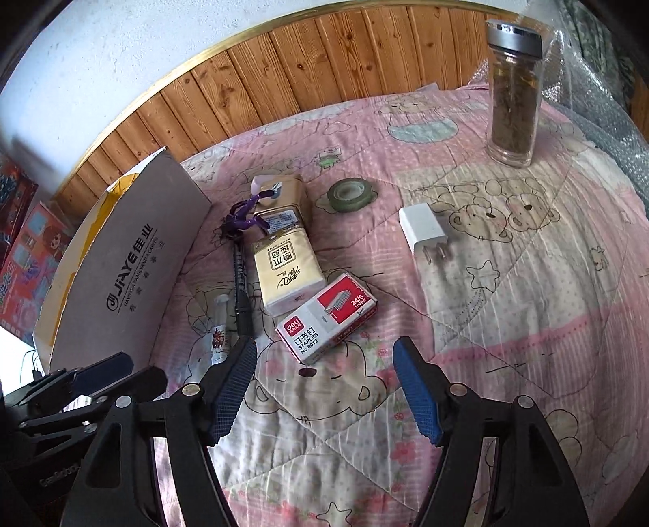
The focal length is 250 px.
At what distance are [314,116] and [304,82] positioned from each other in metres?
0.091

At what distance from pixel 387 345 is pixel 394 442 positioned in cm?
7.0

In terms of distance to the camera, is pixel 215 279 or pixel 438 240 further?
pixel 215 279

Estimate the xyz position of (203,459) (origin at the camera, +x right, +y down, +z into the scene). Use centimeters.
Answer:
(-3.1, 4.8, 4.6)

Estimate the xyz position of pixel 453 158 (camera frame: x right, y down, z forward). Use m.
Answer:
(0.159, -0.144, 0.254)

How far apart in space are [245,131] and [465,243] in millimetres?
520

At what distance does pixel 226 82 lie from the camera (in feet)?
1.229

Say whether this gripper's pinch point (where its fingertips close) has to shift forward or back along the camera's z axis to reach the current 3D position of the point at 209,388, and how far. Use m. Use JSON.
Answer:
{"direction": "back", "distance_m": 0.053}

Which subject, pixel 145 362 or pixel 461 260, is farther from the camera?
pixel 145 362

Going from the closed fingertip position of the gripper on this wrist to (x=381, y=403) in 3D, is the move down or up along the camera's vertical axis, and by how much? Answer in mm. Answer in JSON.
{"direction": "down", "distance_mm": 49}

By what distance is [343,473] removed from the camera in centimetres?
12.7

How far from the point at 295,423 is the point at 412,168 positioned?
0.282 meters

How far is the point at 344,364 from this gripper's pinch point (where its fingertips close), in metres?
0.051

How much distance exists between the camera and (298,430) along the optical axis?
152mm

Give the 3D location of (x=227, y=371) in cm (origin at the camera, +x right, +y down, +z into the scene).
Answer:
(-3.8, 3.8, 8.6)

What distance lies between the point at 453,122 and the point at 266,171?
0.303 m

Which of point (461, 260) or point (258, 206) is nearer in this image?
point (461, 260)

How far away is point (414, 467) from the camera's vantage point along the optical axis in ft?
0.384

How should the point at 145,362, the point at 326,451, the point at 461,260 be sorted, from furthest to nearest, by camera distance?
the point at 145,362
the point at 461,260
the point at 326,451

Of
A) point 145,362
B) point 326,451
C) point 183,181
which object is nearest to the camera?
point 326,451

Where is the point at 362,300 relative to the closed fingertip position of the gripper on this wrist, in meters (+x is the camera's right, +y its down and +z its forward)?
(0.027, -0.018, 0.049)

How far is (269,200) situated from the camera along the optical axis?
0.742 feet

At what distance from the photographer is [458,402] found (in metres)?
0.066

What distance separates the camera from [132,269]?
20.8 centimetres

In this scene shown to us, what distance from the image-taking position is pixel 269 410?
165mm

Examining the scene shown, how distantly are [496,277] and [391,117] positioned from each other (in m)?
0.319

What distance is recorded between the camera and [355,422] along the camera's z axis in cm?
14.6
